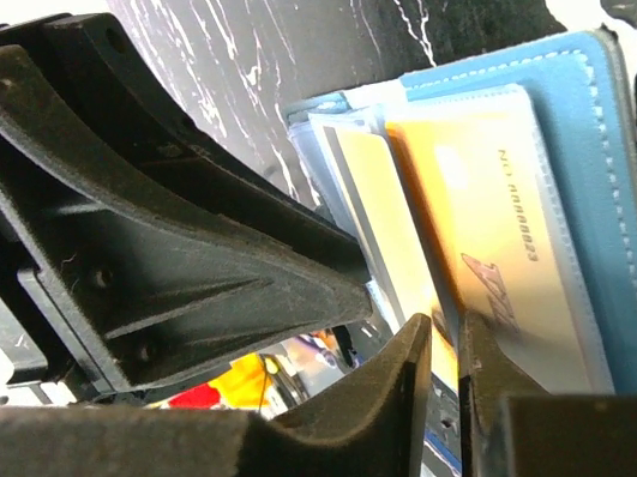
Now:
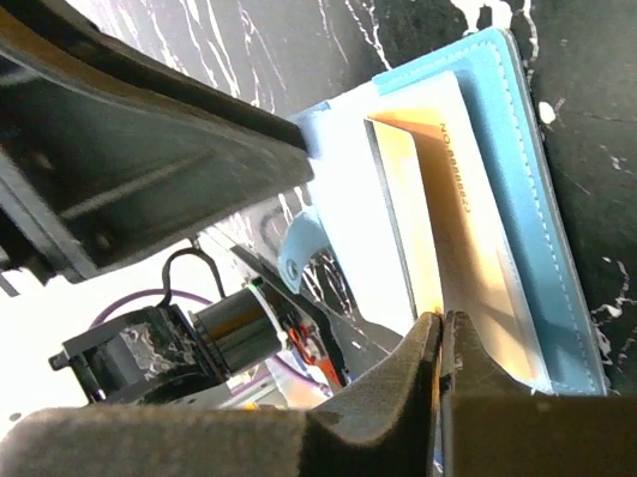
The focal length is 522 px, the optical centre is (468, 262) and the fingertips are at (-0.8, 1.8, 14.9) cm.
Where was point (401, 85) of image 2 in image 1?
[439, 92]
